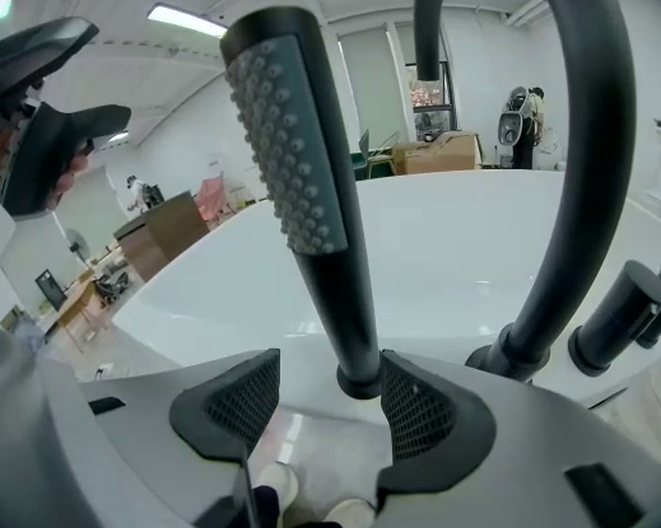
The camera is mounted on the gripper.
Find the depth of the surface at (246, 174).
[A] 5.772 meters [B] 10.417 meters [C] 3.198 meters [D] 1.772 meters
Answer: [C]
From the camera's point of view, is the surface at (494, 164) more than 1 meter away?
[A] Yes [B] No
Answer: [A]
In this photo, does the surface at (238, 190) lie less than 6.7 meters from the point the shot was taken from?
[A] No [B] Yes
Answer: [B]
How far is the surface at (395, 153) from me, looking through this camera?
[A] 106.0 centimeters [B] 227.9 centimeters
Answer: [B]
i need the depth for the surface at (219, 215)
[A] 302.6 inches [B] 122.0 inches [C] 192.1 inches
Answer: [B]
